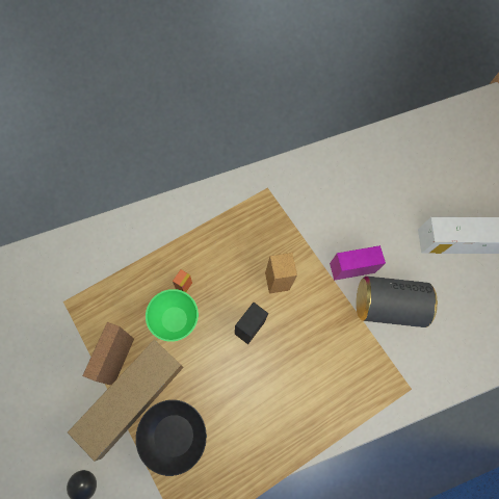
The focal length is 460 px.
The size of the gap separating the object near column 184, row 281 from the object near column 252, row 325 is 4.3 in.
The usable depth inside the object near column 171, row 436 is 1.4 in.
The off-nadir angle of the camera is 20°.
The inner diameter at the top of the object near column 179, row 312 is 3.1 in.
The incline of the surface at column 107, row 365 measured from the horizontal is 89°.
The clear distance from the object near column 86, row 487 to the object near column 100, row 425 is 0.8 in.
